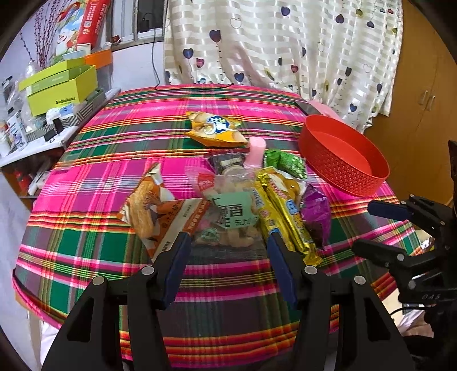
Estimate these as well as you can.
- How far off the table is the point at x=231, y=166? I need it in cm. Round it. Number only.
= 3
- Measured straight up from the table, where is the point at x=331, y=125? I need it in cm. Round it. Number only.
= 4
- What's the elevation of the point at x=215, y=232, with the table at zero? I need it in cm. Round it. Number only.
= 3
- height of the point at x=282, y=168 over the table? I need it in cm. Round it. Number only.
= 2
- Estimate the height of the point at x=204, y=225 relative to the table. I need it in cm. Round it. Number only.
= 3
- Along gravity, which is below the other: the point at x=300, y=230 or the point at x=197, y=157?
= point at x=197, y=157
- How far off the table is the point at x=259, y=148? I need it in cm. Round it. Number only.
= 4
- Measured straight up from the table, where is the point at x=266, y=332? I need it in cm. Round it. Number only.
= 0
